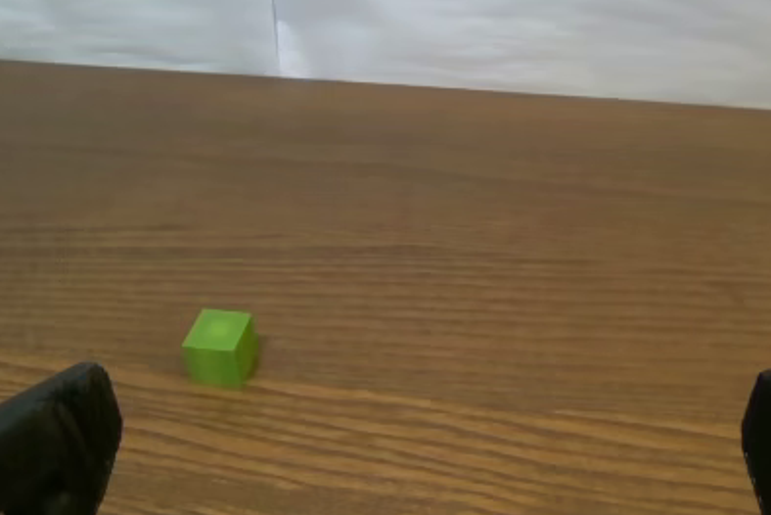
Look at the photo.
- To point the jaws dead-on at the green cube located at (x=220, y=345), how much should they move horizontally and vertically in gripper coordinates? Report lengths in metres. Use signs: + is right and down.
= [-0.103, 0.131]
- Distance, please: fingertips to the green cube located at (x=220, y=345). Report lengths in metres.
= 0.234
